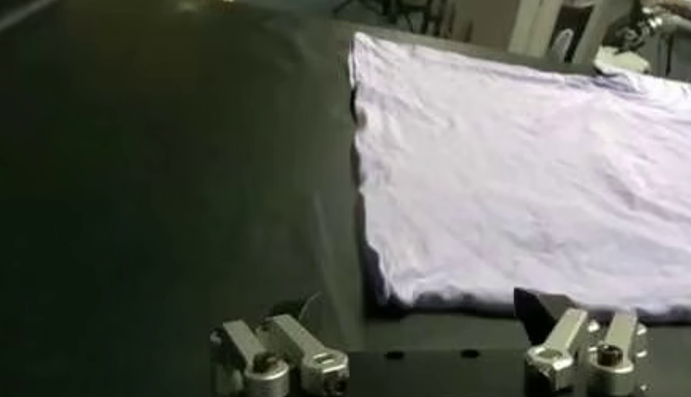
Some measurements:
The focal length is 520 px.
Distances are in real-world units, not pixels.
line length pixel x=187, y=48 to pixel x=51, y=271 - 30.1 cm
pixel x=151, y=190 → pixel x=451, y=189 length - 20.4 cm
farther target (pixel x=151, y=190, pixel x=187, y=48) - pixel x=187, y=48
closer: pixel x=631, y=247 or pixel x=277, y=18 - pixel x=631, y=247
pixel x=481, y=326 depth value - 27.9 cm
